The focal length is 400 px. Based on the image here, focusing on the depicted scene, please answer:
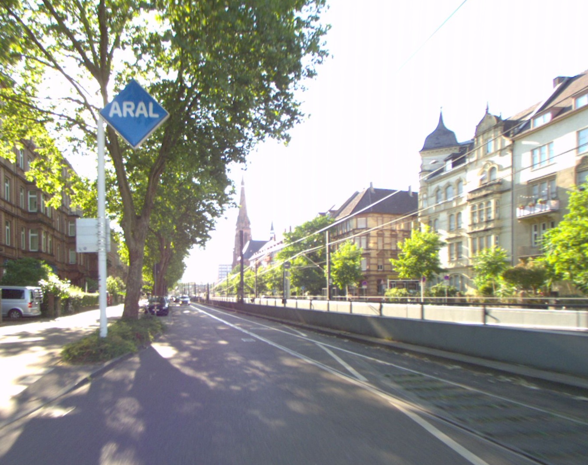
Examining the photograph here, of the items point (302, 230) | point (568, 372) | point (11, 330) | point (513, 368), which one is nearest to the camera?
point (568, 372)

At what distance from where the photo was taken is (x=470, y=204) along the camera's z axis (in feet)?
158

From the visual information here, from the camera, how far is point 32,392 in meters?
5.76

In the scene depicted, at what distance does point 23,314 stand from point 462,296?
37.4 metres

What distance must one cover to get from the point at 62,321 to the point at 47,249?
19.5m

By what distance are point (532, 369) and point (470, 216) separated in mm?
43095

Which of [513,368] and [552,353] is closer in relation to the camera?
[552,353]

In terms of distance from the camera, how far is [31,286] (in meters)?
22.0

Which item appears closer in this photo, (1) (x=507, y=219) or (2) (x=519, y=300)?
(2) (x=519, y=300)

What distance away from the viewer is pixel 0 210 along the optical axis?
2799 centimetres

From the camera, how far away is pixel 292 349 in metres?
11.7

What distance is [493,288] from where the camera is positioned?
127 ft

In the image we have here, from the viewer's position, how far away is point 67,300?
25759 mm

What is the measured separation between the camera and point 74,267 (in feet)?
158

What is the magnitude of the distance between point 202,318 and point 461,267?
34474 mm

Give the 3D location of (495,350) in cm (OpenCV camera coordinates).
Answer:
(370, 232, 819)

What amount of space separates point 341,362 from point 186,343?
5.74 m

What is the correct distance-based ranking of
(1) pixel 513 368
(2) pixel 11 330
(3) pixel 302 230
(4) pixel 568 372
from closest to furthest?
(4) pixel 568 372, (1) pixel 513 368, (2) pixel 11 330, (3) pixel 302 230

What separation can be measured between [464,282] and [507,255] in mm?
6763

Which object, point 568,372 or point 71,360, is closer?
point 568,372

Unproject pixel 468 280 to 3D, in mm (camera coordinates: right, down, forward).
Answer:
(18638, 5877, 48637)

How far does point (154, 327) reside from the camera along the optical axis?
14.8 metres

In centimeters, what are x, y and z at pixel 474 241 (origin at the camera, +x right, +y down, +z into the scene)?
(1835, 154, 4742)
